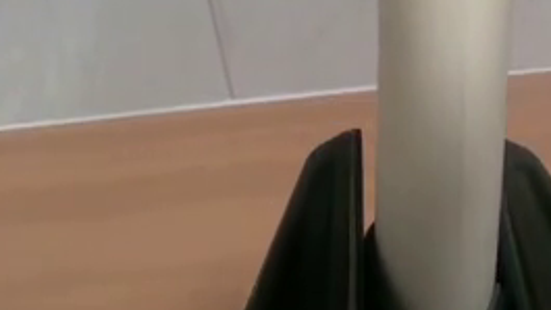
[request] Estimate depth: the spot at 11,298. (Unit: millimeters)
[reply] 473 mm from the camera.
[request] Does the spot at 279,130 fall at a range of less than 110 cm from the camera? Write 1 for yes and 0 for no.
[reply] 1
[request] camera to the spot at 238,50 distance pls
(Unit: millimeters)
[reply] Depth: 638 mm.
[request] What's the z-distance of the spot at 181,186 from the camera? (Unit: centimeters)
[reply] It's about 55.0 cm away.
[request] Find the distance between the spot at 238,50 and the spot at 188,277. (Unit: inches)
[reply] My estimate is 9.8 in.
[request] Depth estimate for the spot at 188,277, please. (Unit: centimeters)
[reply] Depth: 46.5 cm.
